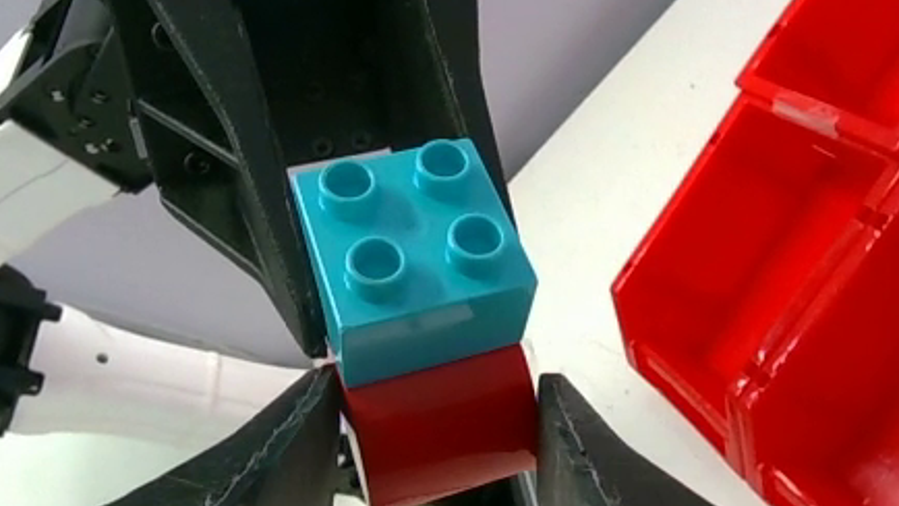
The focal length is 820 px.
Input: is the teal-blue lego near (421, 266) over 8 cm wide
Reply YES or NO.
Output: NO
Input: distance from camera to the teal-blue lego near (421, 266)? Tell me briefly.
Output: Somewhere near 12.8 cm.
